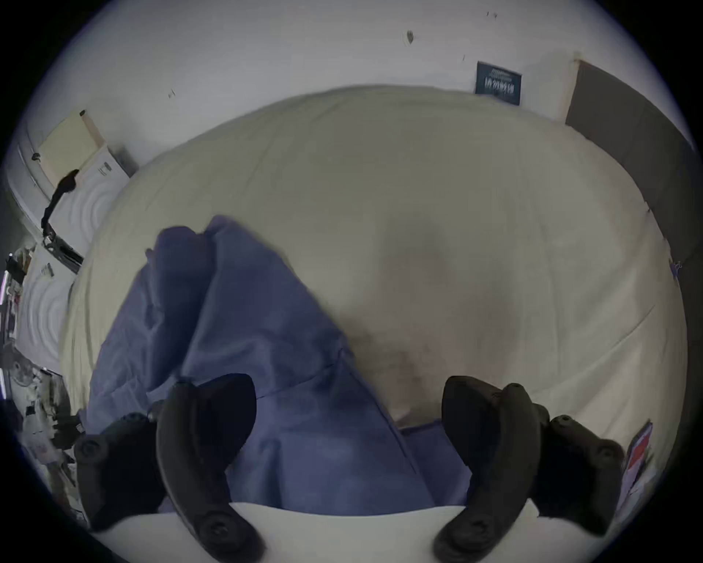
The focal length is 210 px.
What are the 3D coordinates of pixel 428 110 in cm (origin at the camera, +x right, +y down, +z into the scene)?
(12.6, -28.2, 25.1)

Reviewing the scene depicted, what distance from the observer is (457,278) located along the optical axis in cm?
12.1

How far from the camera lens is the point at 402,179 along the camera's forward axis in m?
0.164

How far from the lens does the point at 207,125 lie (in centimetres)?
34.8

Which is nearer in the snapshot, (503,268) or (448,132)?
(503,268)

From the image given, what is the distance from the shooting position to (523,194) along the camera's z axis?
5.97 inches

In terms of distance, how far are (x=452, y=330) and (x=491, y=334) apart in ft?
0.088

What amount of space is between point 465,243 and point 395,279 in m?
0.060

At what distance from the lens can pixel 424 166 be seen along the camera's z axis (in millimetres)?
172

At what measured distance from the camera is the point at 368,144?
19.6 centimetres

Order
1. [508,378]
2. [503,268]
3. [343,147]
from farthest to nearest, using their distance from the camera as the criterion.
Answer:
1. [343,147]
2. [503,268]
3. [508,378]

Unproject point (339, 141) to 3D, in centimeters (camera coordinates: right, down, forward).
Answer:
(-1.4, -15.9, 20.3)

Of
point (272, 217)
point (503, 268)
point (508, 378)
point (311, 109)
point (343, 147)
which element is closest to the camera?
point (508, 378)

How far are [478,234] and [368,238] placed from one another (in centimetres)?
8.4

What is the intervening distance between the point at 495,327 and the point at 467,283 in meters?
0.033

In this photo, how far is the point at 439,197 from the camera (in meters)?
0.152

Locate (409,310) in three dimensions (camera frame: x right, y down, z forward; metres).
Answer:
(0.034, 0.017, 0.120)

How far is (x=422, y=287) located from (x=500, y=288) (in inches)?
2.20

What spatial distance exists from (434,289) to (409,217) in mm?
57

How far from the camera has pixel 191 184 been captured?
208mm

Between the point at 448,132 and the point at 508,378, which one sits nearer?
the point at 508,378

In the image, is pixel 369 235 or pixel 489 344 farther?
pixel 369 235

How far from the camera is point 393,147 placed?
190 mm
